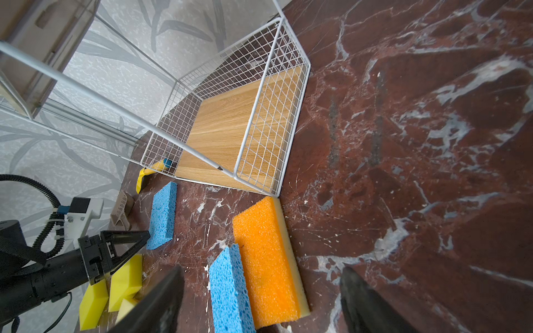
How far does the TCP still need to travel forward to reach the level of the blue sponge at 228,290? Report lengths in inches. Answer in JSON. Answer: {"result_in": 2.6}
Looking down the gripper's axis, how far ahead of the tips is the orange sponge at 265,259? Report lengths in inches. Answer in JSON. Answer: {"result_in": 3.1}
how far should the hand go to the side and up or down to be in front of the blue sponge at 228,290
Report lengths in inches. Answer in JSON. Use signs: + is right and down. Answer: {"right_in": -1.3, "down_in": 4.7}
